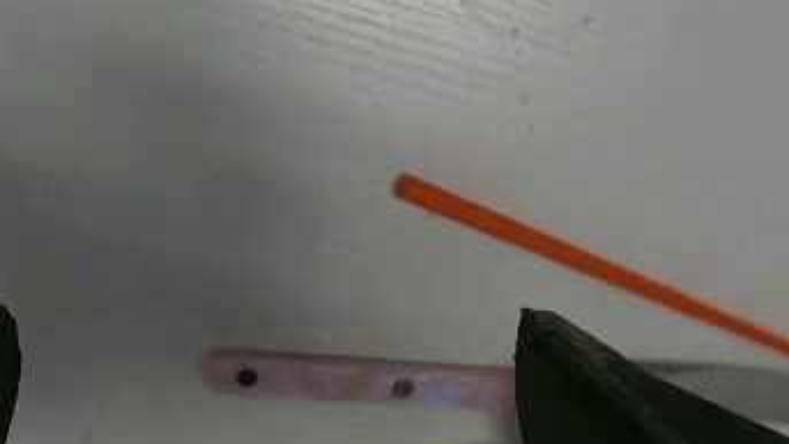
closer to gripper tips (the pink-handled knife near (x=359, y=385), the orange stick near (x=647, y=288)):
The pink-handled knife.
